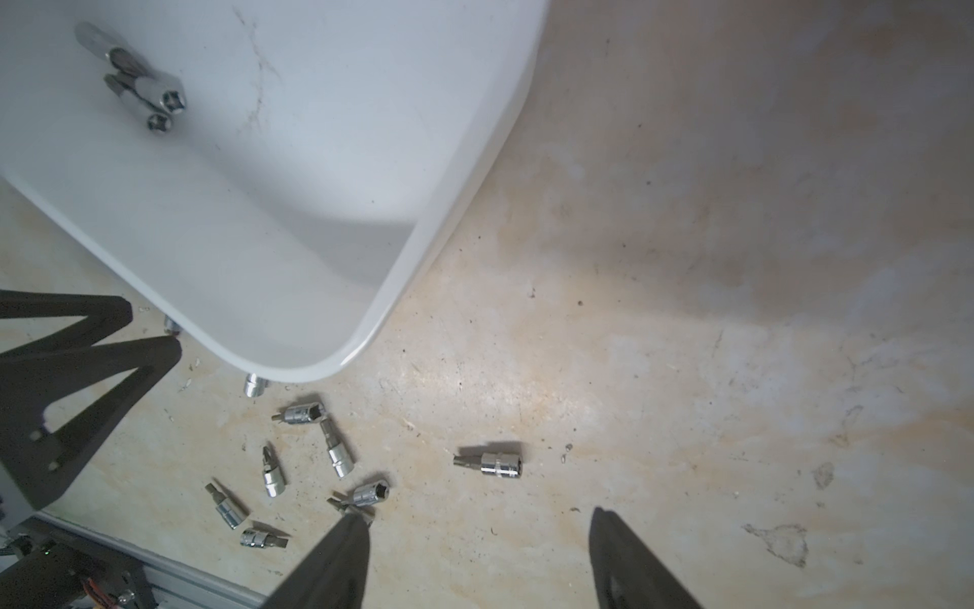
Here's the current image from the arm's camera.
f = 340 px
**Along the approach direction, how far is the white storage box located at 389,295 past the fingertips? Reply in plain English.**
Along where the gripper points, the separation between its tips and the white storage box located at 389,295 is 2.6 cm.

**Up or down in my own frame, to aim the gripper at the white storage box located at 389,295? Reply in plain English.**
For pointing at the white storage box located at 389,295, the required vertical shift in the tool frame is up.

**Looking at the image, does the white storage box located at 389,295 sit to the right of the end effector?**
no

